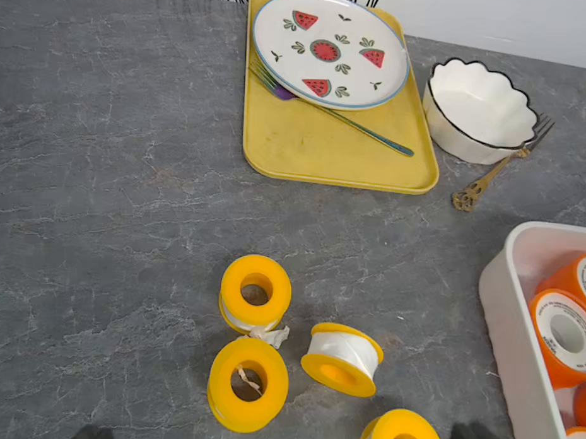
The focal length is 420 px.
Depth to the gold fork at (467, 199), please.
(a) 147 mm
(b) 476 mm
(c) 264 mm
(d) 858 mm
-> b
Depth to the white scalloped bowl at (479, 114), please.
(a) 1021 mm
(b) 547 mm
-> b
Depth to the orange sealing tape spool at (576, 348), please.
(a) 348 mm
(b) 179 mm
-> a
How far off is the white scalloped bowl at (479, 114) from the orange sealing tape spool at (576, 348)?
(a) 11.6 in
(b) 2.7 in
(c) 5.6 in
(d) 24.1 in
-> a
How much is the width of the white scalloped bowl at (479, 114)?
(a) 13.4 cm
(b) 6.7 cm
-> a
